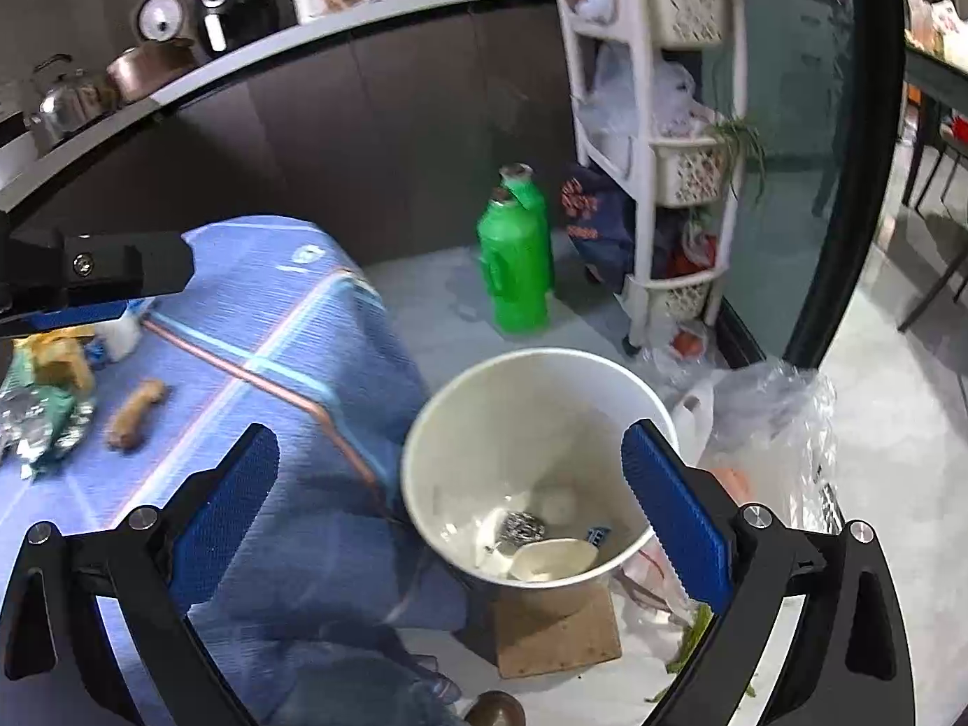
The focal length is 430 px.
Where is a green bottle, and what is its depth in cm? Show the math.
Pixel: (517, 261)
Endpoints: (481, 268), (542, 251)
Size in pixels = √((542 − 481)² + (268 − 251)²) = 63 px
True size ≈ 13.9 cm
Depth = focal length × true size ÷ size in pixels = 430 × 13.9 ÷ 63 = 94.9 cm
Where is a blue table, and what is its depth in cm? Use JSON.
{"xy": [268, 331], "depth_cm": 29.9}
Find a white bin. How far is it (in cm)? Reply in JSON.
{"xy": [535, 456], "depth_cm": 43.8}
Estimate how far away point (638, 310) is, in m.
0.840
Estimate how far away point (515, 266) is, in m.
0.913
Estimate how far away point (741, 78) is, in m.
0.521
